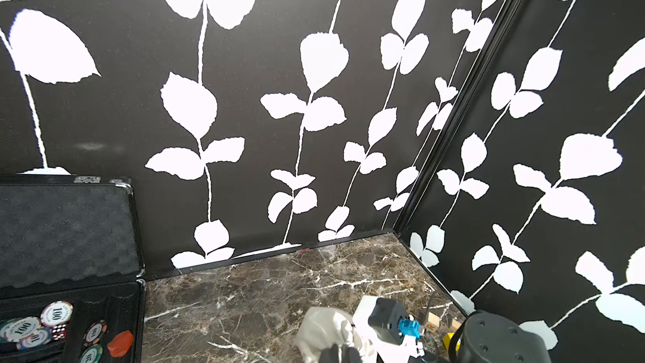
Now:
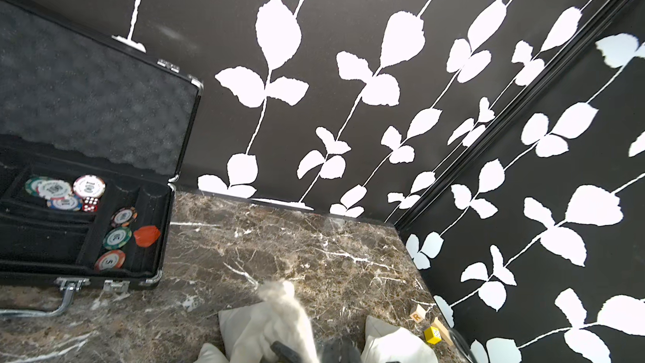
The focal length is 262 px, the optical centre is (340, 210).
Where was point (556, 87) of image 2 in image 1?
[513, 39]
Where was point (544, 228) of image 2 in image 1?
[542, 193]
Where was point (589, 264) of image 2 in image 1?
[600, 220]
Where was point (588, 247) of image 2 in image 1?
[594, 201]
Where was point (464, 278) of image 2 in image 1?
[475, 266]
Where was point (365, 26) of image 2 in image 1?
[278, 63]
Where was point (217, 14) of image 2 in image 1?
[121, 112]
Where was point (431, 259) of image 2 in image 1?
[438, 254]
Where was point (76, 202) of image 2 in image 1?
[46, 334]
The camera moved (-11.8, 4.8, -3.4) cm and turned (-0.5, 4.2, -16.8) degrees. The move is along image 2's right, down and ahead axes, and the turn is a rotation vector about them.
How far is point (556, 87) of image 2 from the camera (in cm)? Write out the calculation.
In image 1: (513, 39)
Lens distortion: small, but non-square pixels can throw off triangulation
Depth ≈ 74.1 cm
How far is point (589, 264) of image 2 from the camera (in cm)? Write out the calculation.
In image 1: (600, 220)
Lens distortion: small
Without the rotation = (600, 220) rotated by (0.5, -4.2, 16.8) degrees = (552, 284)
Parallax in x = 552 - 589 = -37 px
Pixels from centre = 552 - 340 = 212 px
Depth = (focal length · move right - pixels from centre · move ahead) / parallax = (262 · (-11.8) - 212 · (-3.4)) / (-37) = (-3091.6 - (-720.8)) / (-37) = -2370.8 / (-37) = 64.1 cm
